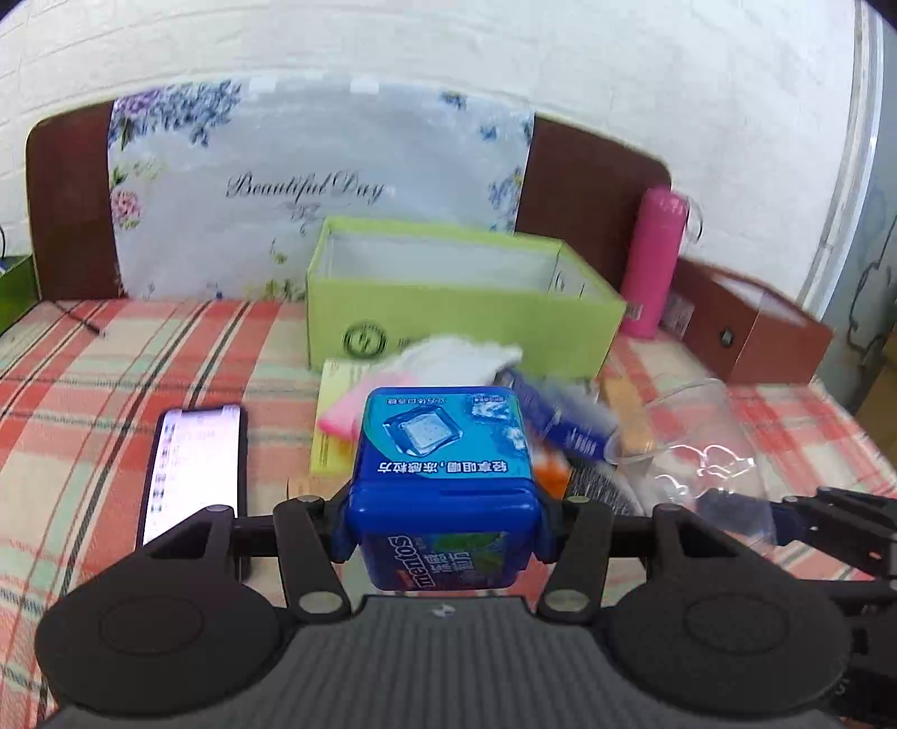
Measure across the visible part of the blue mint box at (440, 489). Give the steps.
Real size ≈ 5.2 cm
Edge pixels: (349, 490), (537, 488)
Apparent size = sqrt((537 - 349)^2 + (490 - 488)^2) = 188 px
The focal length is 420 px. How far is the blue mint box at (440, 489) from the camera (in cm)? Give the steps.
Distance = focal length * real size / apparent size = 420 * 5.2 / 188 = 11.6 cm
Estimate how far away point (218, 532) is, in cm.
8.0
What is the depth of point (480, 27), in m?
0.336
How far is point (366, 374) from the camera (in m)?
0.314
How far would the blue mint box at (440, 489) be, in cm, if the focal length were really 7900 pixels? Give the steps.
Distance = focal length * real size / apparent size = 7900 * 5.2 / 188 = 218.5 cm
